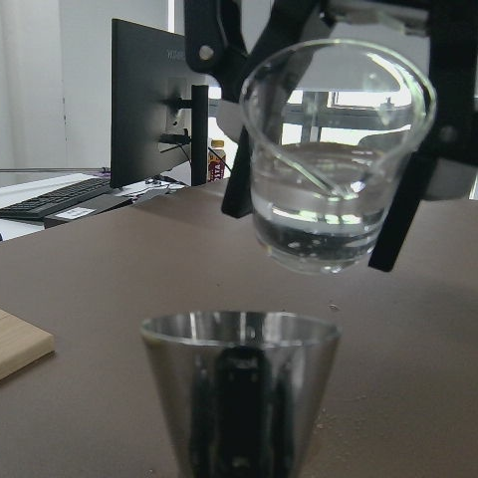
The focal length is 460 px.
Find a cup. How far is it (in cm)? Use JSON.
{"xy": [337, 112], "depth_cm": 13.0}
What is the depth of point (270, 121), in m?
0.136
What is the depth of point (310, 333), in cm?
22.6
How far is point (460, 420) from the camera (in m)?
0.366
